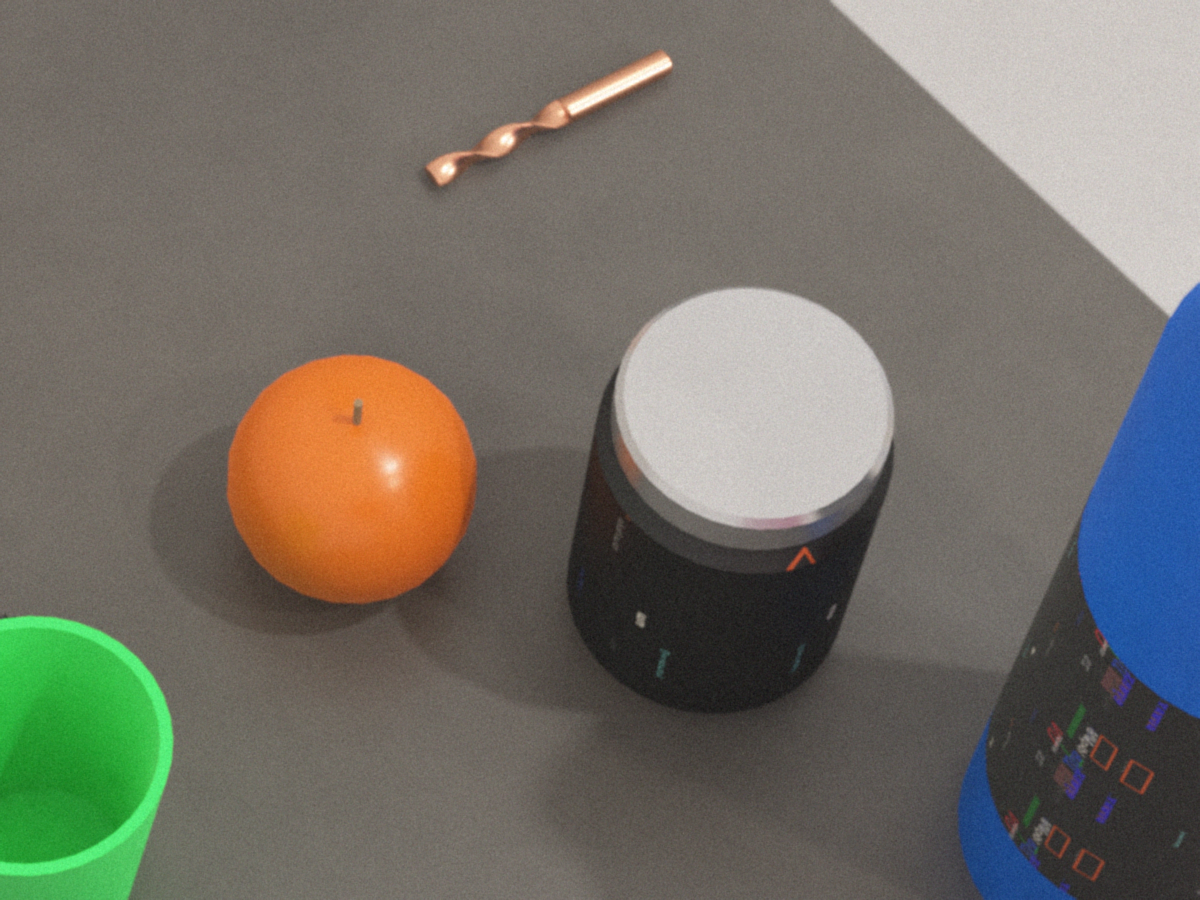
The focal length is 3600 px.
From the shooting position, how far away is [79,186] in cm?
106.8

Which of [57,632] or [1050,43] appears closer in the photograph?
[57,632]

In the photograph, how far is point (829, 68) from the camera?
3.664ft

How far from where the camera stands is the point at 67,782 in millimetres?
963

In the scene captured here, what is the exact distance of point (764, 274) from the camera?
1.08 metres

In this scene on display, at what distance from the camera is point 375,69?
1100 mm

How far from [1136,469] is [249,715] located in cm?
29.0

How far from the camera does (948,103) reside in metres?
1.90

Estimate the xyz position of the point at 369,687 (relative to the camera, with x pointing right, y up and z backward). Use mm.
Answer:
(-64, -66, -996)

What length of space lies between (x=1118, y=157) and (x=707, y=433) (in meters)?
1.02

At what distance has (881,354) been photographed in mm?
1067

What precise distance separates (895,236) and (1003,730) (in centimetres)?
20.5

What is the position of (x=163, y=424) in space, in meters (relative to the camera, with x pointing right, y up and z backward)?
(-0.125, 0.007, -1.031)

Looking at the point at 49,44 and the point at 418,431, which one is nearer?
the point at 418,431

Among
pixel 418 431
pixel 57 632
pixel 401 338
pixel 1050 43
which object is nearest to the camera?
pixel 57 632

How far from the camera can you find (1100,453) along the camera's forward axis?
1.06 metres

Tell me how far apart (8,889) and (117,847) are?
0.03 m
